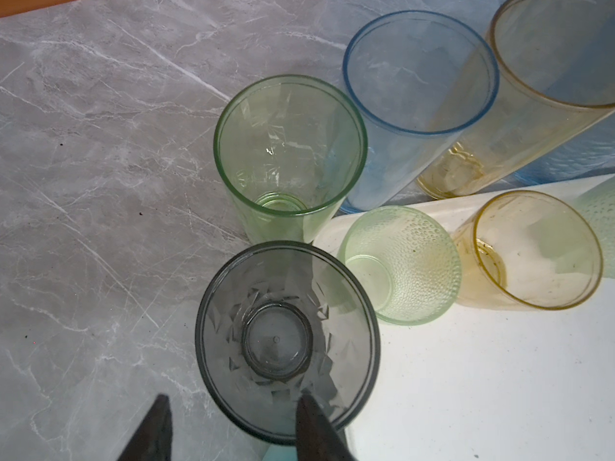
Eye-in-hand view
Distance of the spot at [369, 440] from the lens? Relative to the camera, the spot at [369, 440] sits at a depth of 0.267 meters.
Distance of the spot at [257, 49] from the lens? Relative to the camera, the spot at [257, 49] sits at a depth of 0.373 meters.
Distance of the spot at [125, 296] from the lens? Relative to the camera, the spot at [125, 296] sits at a depth of 0.273 meters.
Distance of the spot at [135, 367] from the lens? Relative to the camera, the spot at [135, 367] sits at a depth of 0.258 meters.
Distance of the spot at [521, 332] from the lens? Relative to the camera, the spot at [521, 332] sits at a depth of 0.308 meters.
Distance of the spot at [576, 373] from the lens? Relative to the camera, the spot at [576, 373] sits at a depth of 0.304 meters.
